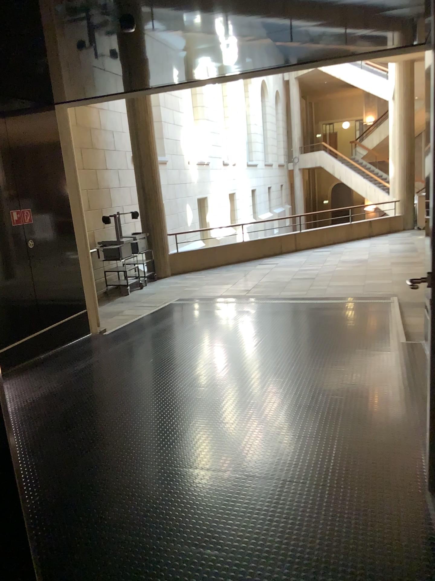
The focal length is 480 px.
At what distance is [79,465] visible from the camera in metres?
2.85

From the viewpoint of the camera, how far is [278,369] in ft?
14.0

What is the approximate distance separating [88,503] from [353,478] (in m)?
1.39

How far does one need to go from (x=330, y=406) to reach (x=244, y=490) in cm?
121

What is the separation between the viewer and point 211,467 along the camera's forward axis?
277 centimetres

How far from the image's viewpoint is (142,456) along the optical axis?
2.94m

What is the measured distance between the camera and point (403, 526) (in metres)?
2.16

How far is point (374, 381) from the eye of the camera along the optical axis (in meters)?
3.81

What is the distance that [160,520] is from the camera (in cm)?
232

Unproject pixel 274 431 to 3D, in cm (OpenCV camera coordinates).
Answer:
(38, 97, 320)

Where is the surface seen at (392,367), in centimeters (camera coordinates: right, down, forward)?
(146, 70, 402)

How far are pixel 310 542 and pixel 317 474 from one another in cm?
57

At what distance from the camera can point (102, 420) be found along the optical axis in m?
3.51

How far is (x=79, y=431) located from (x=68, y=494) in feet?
2.62

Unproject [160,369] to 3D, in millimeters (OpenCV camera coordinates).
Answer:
(-507, 781, 4391)

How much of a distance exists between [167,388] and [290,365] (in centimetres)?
112

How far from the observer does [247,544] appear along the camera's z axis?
2107mm
